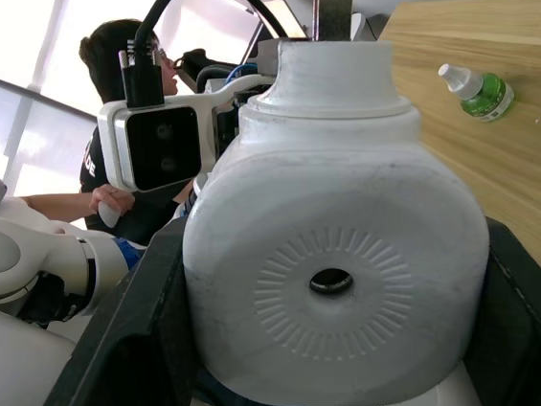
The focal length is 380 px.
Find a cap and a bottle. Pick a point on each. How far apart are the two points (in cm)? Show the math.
Cap: pixel (463, 81), depth ≈ 36.8 cm
Bottle: pixel (486, 96), depth ≈ 37.3 cm
Offset in the image plane ≈ 2.9 cm
Depth offset = 37.3 − 36.8 = 0.5 cm
Straight-line distance = √(offset in the image plane² + depth offset²) = √(2.9² + 0.5²) = 2.9 cm
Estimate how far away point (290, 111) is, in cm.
6.5
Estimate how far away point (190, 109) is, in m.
0.200
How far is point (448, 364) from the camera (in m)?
0.073
